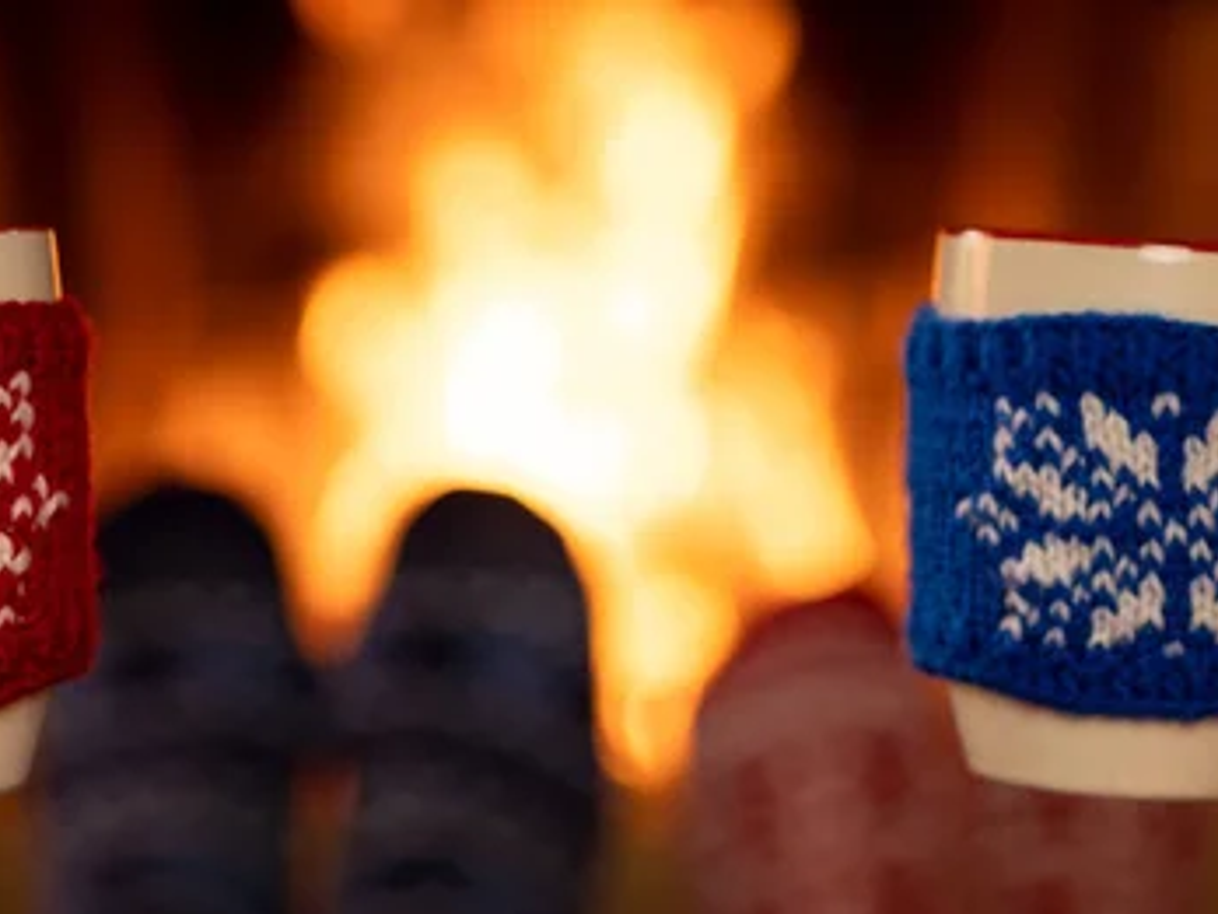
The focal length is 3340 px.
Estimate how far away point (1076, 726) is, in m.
0.62
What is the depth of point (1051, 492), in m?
0.59
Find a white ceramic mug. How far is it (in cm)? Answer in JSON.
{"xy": [1209, 302], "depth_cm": 59.4}
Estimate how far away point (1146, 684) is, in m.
0.60
